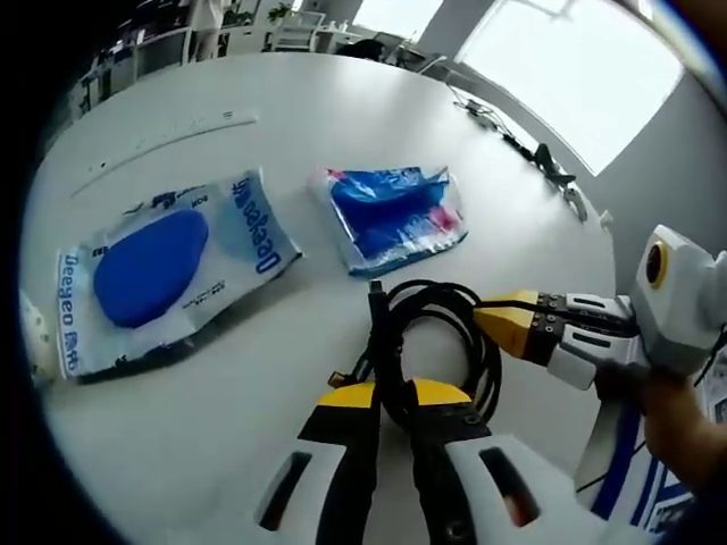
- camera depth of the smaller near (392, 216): 20.0 centimeters
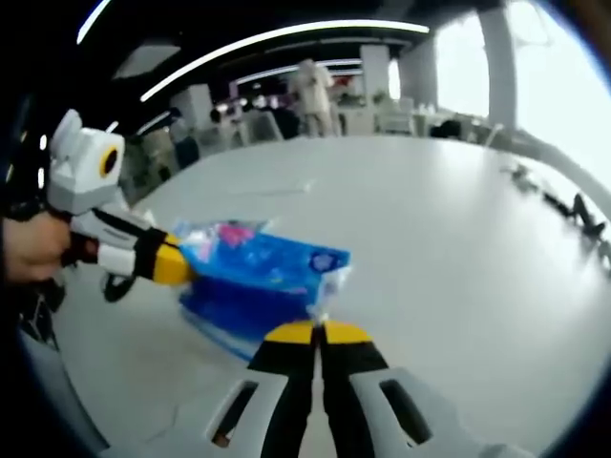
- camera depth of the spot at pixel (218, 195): 48.8 centimeters
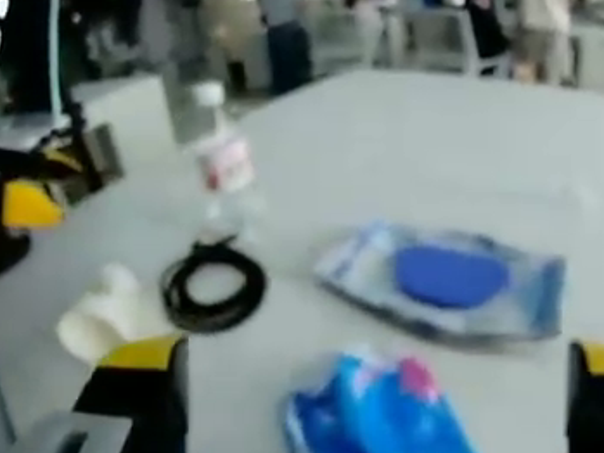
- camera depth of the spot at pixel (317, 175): 53.2 centimeters
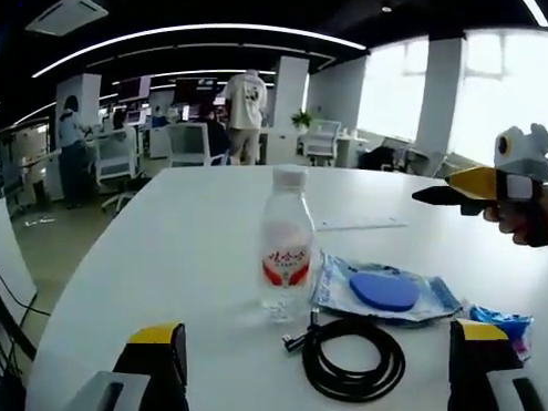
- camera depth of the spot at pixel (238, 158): 275.5 centimeters
